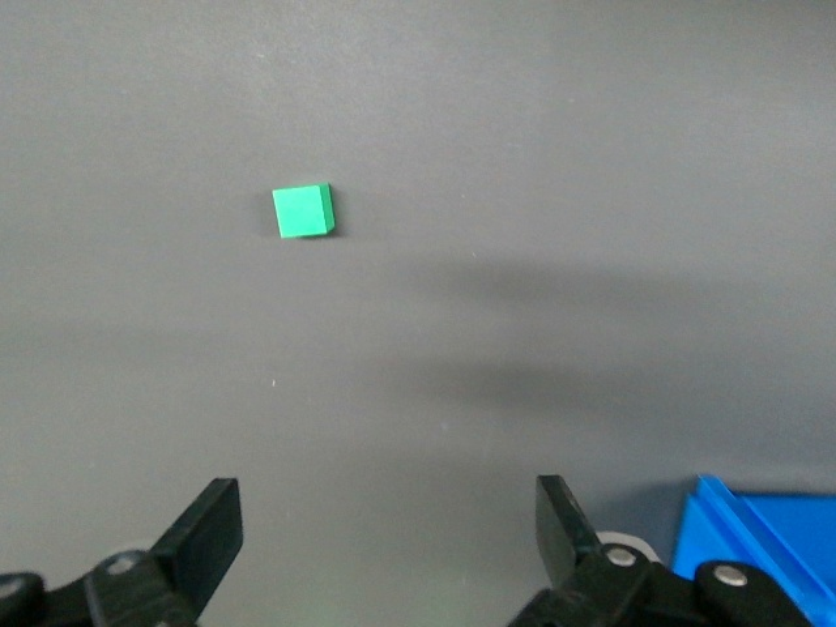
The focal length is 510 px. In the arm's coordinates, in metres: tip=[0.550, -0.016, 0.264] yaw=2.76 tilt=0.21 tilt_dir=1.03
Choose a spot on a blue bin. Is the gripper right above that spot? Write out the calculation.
Blue bin: pixel (779, 534)
Spot straight below the gripper: (420, 298)
Error right in the picture ≈ 0.294 m
Error up in the picture ≈ -0.189 m
Picture right, in the arm's axes = (cos(yaw), sin(yaw)) = (cos(2.76), sin(2.76)) = (-0.928, 0.372)
Picture up, in the arm's axes = (-sin(yaw), cos(yaw)) = (-0.372, -0.928)
Move = error right × picture right + error up × picture up = 0.294 × (-0.928, 0.372) + (-0.189) × (-0.372, -0.928) = (-0.203, 0.285) m
New position = tip + move = (0.550, -0.016) + (-0.203, 0.285) = (0.347, 0.269) m
Length of the move = √((-0.203)² + 0.285²) = 0.350 m
Lined up (within 0.02 m)? 0.350 ≥ 0.02, so no
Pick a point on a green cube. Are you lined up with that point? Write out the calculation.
Green cube: pixel (303, 208)
Spot straight below the gripper: (420, 298)
Error right in the picture ≈ -0.084 m
Error up in the picture ≈ 0.080 m
Picture right, in the arm's axes = (cos(yaw), sin(yaw)) = (cos(2.76), sin(2.76)) = (-0.928, 0.372)
Picture up, in the arm's axes = (-sin(yaw), cos(yaw)) = (-0.372, -0.928)
Move = error right × picture right + error up × picture up = -0.084 × (-0.928, 0.372) + 0.080 × (-0.372, -0.928) = (0.048, -0.105) m
New position = tip + move = (0.550, -0.016) + (0.048, -0.105) = (0.598, -0.121) m
Length of the move = √(0.048² + (-0.105)²) = 0.115 m
Lined up (within 0.02 m)? 0.115 ≥ 0.02, so no
